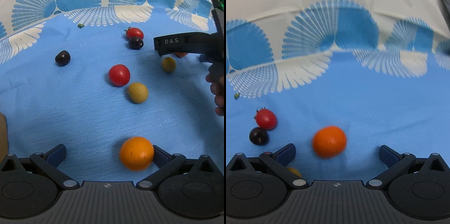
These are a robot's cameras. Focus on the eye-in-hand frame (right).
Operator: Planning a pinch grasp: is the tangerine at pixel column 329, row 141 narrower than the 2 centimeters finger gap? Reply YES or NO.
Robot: NO
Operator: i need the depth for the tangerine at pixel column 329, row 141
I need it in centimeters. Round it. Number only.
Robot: 12
